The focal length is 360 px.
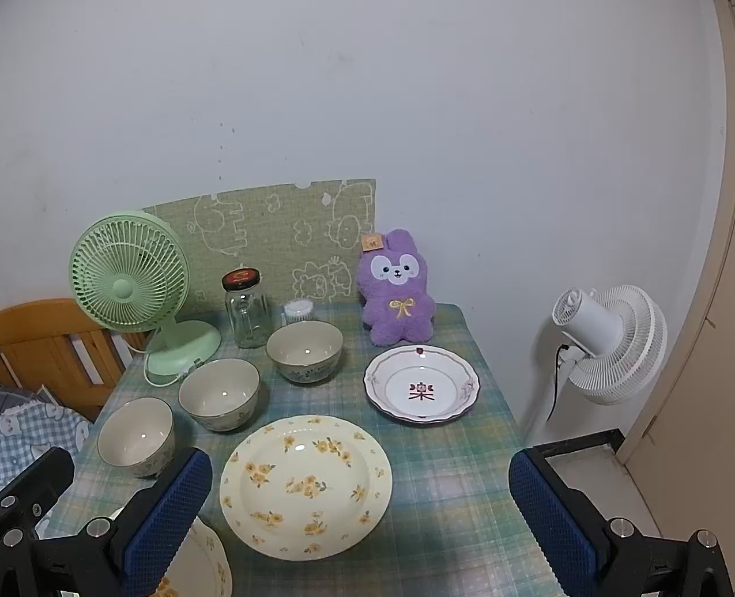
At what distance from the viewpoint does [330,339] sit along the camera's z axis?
0.58 meters

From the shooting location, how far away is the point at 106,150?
1.824ft

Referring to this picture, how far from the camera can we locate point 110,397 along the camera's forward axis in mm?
525

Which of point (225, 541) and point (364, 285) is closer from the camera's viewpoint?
point (225, 541)

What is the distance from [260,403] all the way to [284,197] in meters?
0.39

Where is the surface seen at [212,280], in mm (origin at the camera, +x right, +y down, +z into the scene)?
(-339, -46, 731)

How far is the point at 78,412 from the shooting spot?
823mm

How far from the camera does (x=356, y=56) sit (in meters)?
0.55

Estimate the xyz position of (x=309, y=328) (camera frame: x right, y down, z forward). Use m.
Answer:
(-0.099, 0.050, 0.601)

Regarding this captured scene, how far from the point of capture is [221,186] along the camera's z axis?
25.21 inches

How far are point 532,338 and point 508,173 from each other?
442 mm

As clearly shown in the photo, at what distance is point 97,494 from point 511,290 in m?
0.91

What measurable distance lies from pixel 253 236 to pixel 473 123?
496 millimetres

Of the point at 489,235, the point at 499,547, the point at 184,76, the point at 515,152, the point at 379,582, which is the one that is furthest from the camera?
the point at 489,235

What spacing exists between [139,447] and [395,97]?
0.72 meters

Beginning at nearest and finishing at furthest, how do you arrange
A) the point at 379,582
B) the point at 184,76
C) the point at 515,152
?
the point at 379,582 → the point at 184,76 → the point at 515,152

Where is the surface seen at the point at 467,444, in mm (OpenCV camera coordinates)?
(139, 197, 444)

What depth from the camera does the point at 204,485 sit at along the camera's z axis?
93 mm

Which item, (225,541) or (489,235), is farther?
(489,235)

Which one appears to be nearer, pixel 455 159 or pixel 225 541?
pixel 225 541

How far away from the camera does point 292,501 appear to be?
1.199 ft

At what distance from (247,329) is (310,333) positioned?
0.429 feet

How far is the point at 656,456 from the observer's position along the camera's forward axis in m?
0.90
